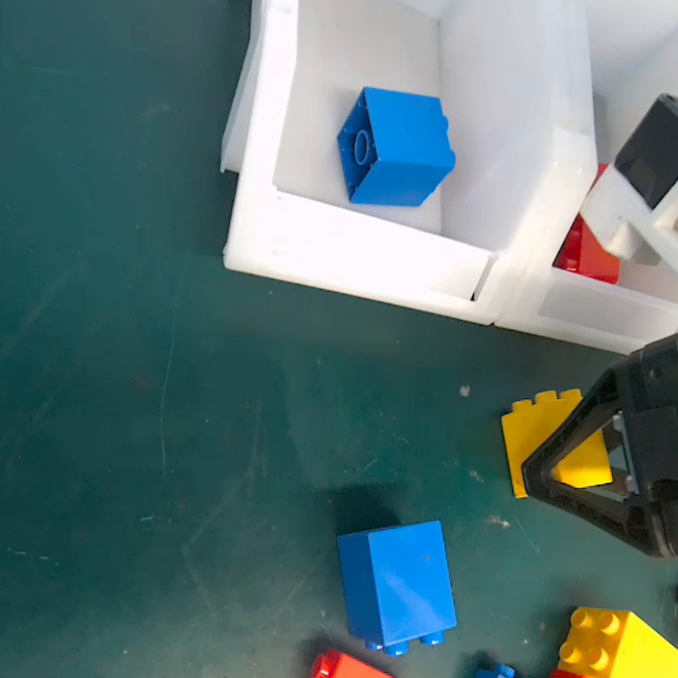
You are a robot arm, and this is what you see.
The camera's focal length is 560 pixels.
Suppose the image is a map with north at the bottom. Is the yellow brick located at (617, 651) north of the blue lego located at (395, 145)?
yes
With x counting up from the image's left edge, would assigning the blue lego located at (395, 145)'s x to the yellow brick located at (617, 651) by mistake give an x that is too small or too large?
too small
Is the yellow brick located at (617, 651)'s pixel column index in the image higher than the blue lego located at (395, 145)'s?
yes
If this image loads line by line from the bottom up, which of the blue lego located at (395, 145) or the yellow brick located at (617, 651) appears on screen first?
the yellow brick
